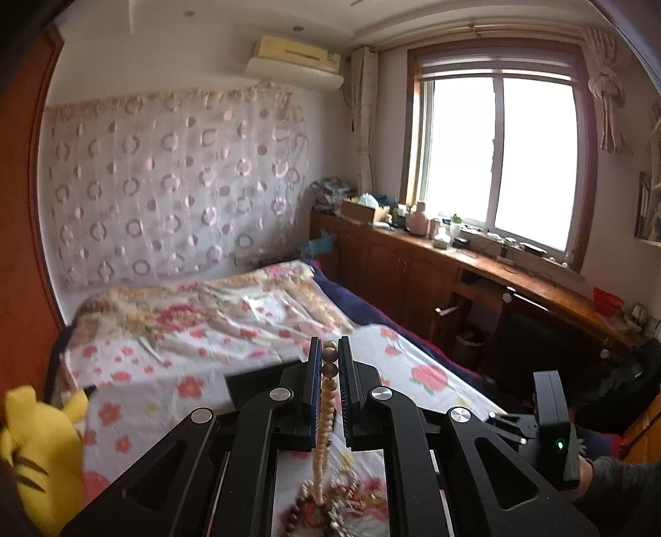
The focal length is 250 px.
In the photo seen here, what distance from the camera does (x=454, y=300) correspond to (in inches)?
53.95

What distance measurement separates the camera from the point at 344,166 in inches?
92.31

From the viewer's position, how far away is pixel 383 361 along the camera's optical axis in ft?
1.623

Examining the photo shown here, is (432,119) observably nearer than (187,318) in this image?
No

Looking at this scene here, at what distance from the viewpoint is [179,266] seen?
1.825m

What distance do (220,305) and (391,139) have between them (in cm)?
188.8

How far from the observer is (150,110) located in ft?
3.920

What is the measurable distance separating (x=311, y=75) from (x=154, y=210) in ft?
5.522

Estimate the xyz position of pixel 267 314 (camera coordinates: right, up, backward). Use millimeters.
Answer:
(-283, -150, -1113)

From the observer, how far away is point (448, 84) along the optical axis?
4.717 ft

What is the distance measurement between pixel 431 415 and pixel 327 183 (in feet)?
7.871

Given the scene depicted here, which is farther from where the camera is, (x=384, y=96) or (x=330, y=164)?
(x=330, y=164)

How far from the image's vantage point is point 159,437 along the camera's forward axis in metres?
0.262

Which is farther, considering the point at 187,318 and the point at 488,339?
the point at 488,339

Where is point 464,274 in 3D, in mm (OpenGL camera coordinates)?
(761, 40, -1299)

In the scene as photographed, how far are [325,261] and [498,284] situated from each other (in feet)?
4.292

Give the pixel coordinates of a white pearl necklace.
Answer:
[324,417]

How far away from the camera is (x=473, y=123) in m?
1.416
